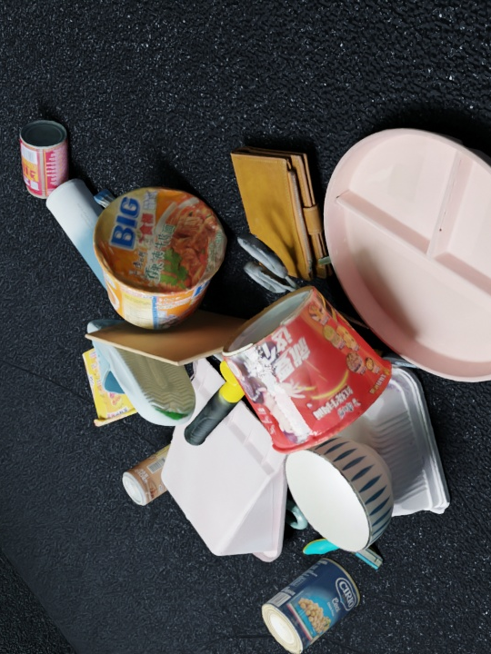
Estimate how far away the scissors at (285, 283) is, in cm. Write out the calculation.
Edge pixels: (246, 233), (362, 327)
True size parallel to the image plane ≈ 15.0 cm
Size in the image = sqrt((362 - 246)^2 + (327 - 233)^2) = 149 px
Focal length ≈ 830 px
Distance = focal length * true size / size in the image = 830 * 15.0 / 149 = 83.6 cm
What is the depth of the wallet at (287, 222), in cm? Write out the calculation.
Edge pixels: (267, 150), (297, 278)
True size parallel to the image plane ≈ 13.3 cm
Size in the image = sqrt((297 - 267)^2 + (278 - 150)^2) = 131 px
Distance = focal length * true size / size in the image = 830 * 13.3 / 131 = 84.3 cm
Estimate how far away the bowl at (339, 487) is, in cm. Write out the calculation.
Edge pixels: (342, 437), (342, 549)
True size parallel to the image plane ≈ 11.1 cm
Size in the image = 549 - 437 = 112 px
Distance = focal length * true size / size in the image = 830 * 11.1 / 112 = 82.3 cm
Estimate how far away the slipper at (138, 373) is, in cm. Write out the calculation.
Edge pixels: (106, 319), (185, 424)
True size parallel to the image plane ≈ 16.9 cm
Size in the image = sqrt((185 - 106)^2 + (424 - 319)^2) = 131 px
Distance = focal length * true size / size in the image = 830 * 16.9 / 131 = 107.1 cm
